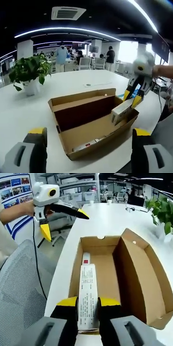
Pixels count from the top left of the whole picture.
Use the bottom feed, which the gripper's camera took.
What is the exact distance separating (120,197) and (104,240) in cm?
527.4

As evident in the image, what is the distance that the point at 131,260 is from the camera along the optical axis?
0.667ft

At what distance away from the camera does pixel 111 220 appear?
604mm

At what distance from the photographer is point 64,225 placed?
65.99 inches

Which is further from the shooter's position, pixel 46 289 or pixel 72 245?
pixel 72 245

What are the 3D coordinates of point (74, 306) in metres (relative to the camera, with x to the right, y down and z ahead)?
(-0.014, 0.052, 0.083)

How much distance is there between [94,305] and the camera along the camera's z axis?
0.10 meters

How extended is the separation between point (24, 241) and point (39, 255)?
0.08 metres

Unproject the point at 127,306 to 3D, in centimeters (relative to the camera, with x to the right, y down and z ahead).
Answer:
(11.2, 13.0, 19.0)

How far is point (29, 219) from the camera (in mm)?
1358

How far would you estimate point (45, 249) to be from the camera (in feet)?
5.54

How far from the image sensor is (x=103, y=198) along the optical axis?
13.553 feet

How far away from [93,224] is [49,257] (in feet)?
4.01

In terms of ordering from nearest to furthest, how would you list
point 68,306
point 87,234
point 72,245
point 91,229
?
1. point 68,306
2. point 72,245
3. point 87,234
4. point 91,229

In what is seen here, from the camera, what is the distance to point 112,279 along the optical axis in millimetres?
267

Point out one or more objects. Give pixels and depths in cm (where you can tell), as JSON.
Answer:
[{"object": "grey mesh chair", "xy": [15, 302]}, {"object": "box", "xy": [132, 281], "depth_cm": 19.0}, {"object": "carton", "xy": [88, 300], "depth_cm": 10.9}]

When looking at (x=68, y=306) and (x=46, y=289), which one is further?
(x=46, y=289)

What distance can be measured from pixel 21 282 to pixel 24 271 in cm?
3.8
